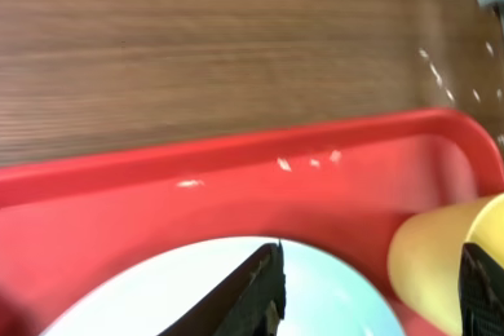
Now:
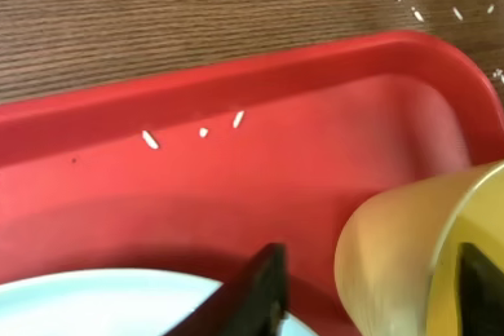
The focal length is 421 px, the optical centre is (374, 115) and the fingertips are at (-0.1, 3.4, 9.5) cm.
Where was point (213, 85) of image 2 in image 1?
[321, 134]
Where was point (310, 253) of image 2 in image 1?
[372, 249]
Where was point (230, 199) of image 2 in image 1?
[326, 207]
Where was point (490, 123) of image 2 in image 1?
[495, 173]
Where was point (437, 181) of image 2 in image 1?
[456, 208]
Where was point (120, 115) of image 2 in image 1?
[267, 148]
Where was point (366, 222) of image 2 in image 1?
[409, 232]
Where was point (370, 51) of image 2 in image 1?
[419, 119]
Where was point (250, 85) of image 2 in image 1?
[343, 136]
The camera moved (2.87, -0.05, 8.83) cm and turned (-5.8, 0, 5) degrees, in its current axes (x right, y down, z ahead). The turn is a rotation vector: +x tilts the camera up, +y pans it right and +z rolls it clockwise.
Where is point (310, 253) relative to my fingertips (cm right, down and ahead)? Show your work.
Same point in image 1: (372, 249)
Lens distortion: small
Without the rotation = (372, 249) rotated by (5.8, 0, -5) degrees = (382, 203)
Parallax in x = 382 - 310 = 72 px
Pixels from centre = 382 - 374 = 8 px
Depth = (focal length * move right - pixels from centre * move ahead) / parallax = (421 * 2.87 - 8 * 8.83) / 72 = (1208.27 - 70.64) / 72 = 1137.63 / 72 = 15.8 cm
Right of the camera = (x - centre x) * depth / focal length = (310 - 374) * 15.8 / 421 = -2.4 cm
Down from the camera = (y - centre y) * depth / focal length = (253 - 115) * 15.8 / 421 = 5.2 cm
Offset = (right, down, depth) - fingertips = (-2.4, 5.2, 15.8) - (-0.1, 3.4, 9.5) = (-2.3, 1.8, 6.3) cm
Would the fingertips close on that exact spot? no
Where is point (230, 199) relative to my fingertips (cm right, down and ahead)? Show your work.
Same point in image 1: (326, 207)
Lens distortion: small
Without the rotation = (326, 207) rotated by (5.8, 0, -5) degrees = (333, 167)
Parallax in x = 333 - 230 = 103 px
Pixels from centre = 333 - 374 = -41 px
Depth = (focal length * move right - pixels from centre * move ahead) / parallax = (421 * 2.87 - (-41) * 8.83) / 103 = (1208.27 - (-362.03)) / 103 = 1570.3 / 103 = 15.2 cm
Right of the camera = (x - centre x) * depth / focal length = (230 - 374) * 15.2 / 421 = -5.2 cm
Down from the camera = (y - centre y) * depth / focal length = (199 - 115) * 15.2 / 421 = 3.0 cm
Offset = (right, down, depth) - fingertips = (-5.2, 3.0, 15.2) - (-0.1, 3.4, 9.5) = (-5.1, -0.4, 5.7) cm
Would the fingertips close on that exact spot? no
